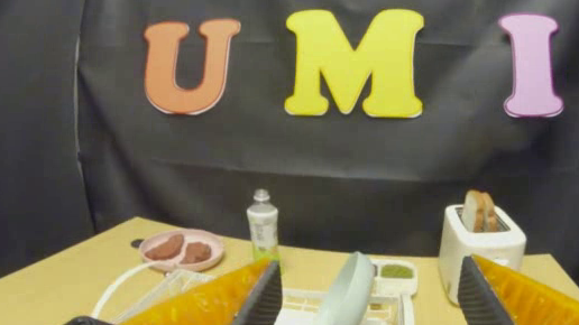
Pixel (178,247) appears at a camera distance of 79.7 cm.
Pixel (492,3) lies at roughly 72.0 cm from the camera.
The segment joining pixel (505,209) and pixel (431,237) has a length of 20.9 cm.
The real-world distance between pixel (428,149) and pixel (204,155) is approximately 58.3 cm.
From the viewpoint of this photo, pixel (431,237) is 85.3 cm away.
